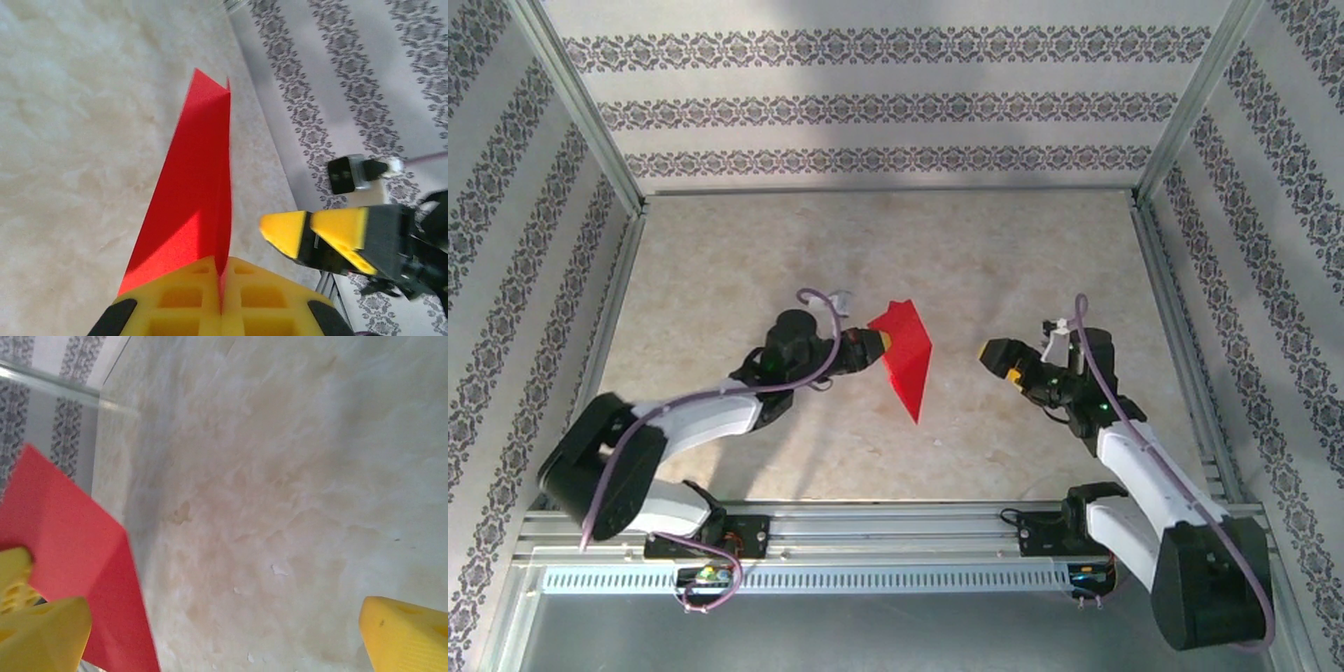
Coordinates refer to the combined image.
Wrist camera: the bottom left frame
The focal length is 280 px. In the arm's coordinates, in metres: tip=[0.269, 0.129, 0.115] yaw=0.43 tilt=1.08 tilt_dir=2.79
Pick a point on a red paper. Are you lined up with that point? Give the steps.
Red paper: pixel (70, 524)
Going straight down, the gripper lands at: (372, 592)
Error right in the image ~ -0.132 m
Error up in the image ~ 0.044 m
Image right, in the arm's axes = (cos(yaw), sin(yaw)) = (cos(0.43), sin(0.43)) = (0.909, 0.417)
Image up, in the arm's axes = (-sin(yaw), cos(yaw)) = (-0.417, 0.909)
Move = error right * image right + error up * image up = -0.132 * (0.909, 0.417) + 0.044 * (-0.417, 0.909) = (-0.138, -0.015) m
New position = tip + move = (0.269, 0.129) + (-0.138, -0.015) = (0.131, 0.114) m
Distance to move = sqrt((-0.138)**2 + (-0.015)**2) = 0.139 m
Lined up (within 0.02 m)? 0.139 >= 0.02, so no
